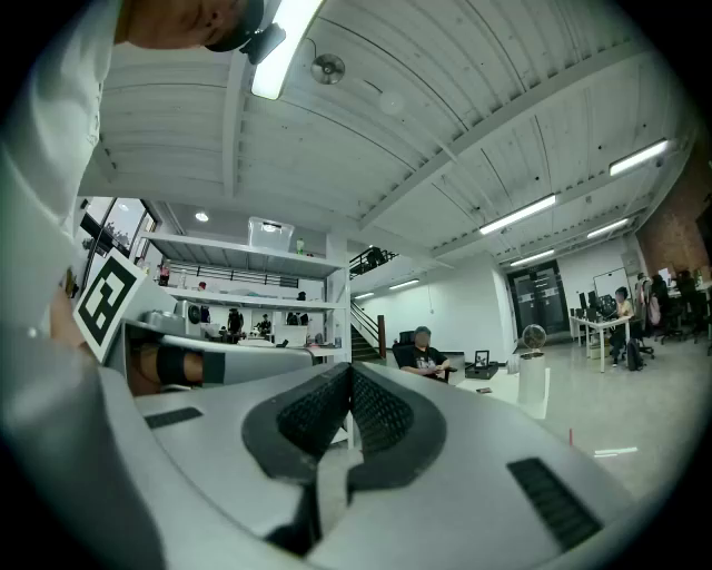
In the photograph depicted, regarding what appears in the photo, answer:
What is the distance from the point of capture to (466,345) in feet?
12.451

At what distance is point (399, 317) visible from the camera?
19.163 ft

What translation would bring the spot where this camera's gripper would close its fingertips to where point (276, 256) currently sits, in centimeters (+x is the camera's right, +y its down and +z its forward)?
(-69.2, -28.7, 132.3)

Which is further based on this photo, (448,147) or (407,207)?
(407,207)

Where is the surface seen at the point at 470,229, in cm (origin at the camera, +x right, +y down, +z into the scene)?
(227.5, -103.3, 284.3)

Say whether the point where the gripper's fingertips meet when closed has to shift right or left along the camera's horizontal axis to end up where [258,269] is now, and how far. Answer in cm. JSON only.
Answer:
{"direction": "left", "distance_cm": 107.9}

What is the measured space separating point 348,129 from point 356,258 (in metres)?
5.762

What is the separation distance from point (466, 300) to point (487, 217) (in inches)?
93.10

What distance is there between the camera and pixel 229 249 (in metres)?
1.272

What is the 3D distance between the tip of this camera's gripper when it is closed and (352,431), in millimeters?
1845

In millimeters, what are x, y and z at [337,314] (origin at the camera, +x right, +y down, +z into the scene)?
(-198, 386, 1998)

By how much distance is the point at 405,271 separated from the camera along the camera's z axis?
5070mm

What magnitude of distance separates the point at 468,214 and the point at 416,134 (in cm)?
176.3

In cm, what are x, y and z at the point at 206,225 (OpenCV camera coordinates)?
(-319.0, -123.5, 284.3)

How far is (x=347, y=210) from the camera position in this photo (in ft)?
8.031

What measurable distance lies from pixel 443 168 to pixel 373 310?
242.88 inches

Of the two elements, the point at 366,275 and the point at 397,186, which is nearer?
the point at 397,186

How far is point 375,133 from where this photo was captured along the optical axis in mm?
1284

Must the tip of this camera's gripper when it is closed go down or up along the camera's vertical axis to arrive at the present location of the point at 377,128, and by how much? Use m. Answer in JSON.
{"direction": "up", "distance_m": 1.490}

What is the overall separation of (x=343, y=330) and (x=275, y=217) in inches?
69.91

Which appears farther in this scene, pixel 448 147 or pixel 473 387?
pixel 448 147

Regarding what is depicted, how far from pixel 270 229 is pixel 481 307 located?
184.33 inches

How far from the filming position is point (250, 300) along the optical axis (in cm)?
123.9

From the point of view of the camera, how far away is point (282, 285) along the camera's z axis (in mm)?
7450

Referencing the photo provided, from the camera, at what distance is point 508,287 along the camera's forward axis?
4.506m

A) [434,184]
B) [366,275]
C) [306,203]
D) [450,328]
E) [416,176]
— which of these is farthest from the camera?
[366,275]

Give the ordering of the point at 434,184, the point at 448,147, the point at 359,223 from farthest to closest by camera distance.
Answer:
the point at 359,223 > the point at 434,184 > the point at 448,147
